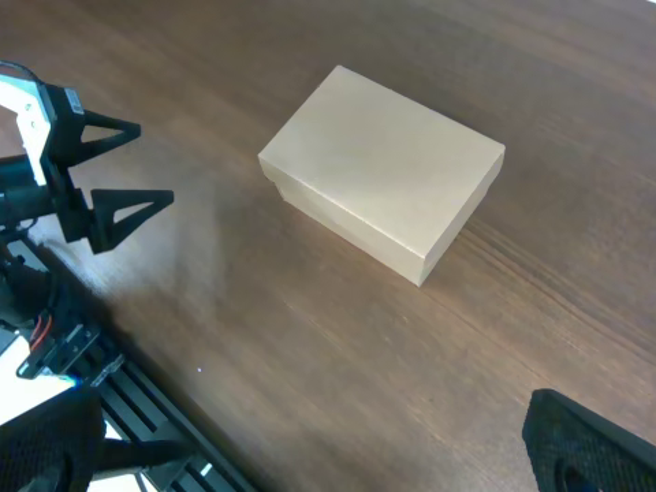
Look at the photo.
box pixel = (386, 164)
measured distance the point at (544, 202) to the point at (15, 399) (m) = 0.639
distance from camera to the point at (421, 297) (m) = 0.475
